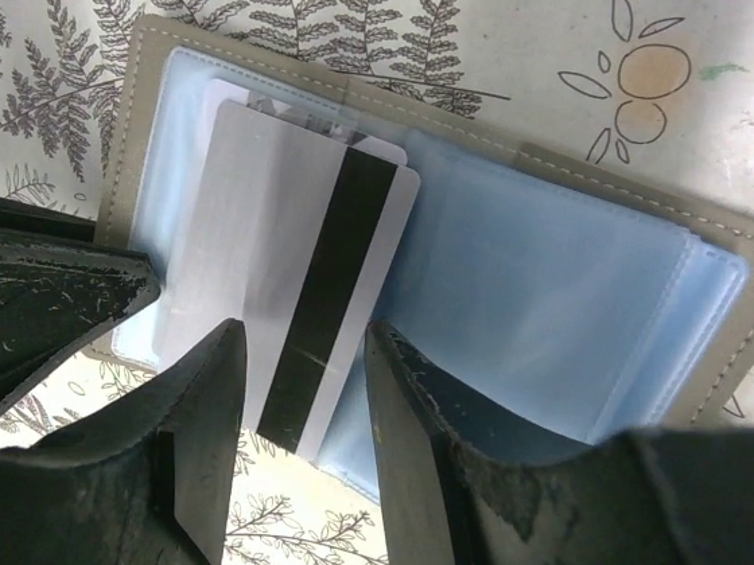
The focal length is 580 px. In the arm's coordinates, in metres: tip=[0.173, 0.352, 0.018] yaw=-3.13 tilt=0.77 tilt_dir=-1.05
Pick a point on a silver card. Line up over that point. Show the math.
Silver card: at (271, 229)
Where the gripper would land: (307, 330)
Gap right in the picture ~ -0.009 m
Gap up in the picture ~ 0.026 m
Picture right, in the arm's axes = (cos(yaw), sin(yaw)) = (cos(-3.13), sin(-3.13)) = (-1.000, -0.012)
Picture up, in the arm's axes = (-sin(yaw), cos(yaw)) = (0.012, -1.000)
Move = gap right * picture right + gap up * picture up = -0.009 * (-1.000, -0.012) + 0.026 * (0.012, -1.000) = (0.009, -0.026) m
Target = tip + move = (0.173, 0.352) + (0.009, -0.026) = (0.182, 0.326) m
Distance to move = sqrt(0.009**2 + (-0.026)**2) = 0.028 m
Lined up to begin with (within 0.02 m)? 0.028 >= 0.02, so no
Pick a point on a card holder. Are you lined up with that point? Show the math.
Card holder: at (594, 241)
Where the gripper would land: (307, 330)
Gap right in the picture ~ 0.064 m
Gap up in the picture ~ 0.027 m
Picture right, in the arm's axes = (cos(yaw), sin(yaw)) = (cos(-3.13), sin(-3.13)) = (-1.000, -0.012)
Picture up, in the arm's axes = (-sin(yaw), cos(yaw)) = (0.012, -1.000)
Move = gap right * picture right + gap up * picture up = 0.064 * (-1.000, -0.012) + 0.027 * (0.012, -1.000) = (-0.064, -0.028) m
Target = tip + move = (0.173, 0.352) + (-0.064, -0.028) = (0.109, 0.324) m
Distance to move = sqrt((-0.064)**2 + (-0.028)**2) = 0.070 m
Lined up (within 0.02 m)? 0.070 >= 0.02, so no
